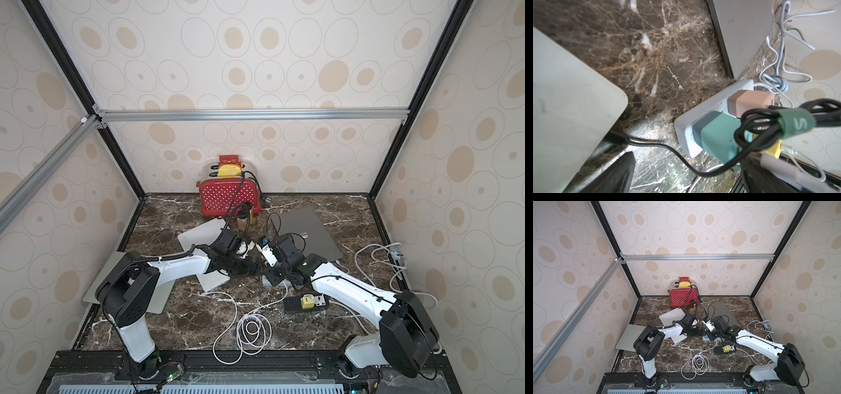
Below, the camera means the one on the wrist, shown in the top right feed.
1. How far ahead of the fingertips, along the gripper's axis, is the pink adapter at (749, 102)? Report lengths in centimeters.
5.8 cm
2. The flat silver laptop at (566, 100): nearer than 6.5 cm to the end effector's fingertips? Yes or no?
no
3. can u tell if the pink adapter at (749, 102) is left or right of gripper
right
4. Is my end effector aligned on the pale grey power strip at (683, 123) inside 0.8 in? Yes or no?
yes
